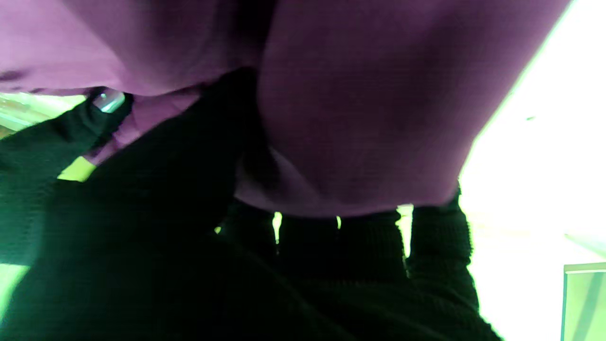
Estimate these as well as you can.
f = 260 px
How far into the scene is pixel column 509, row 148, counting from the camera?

It's roughly 12.3 centimetres from the lens.

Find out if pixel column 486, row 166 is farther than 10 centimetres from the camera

Yep

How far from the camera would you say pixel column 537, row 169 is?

Pixel column 537, row 169 sits about 13.7 centimetres away.

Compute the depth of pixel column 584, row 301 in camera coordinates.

Its depth is about 31.6 centimetres.

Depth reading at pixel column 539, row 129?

Estimated at 10.1 centimetres.

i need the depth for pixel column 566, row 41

6.3 centimetres.

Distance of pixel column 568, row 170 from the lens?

Close to 12.7 centimetres.

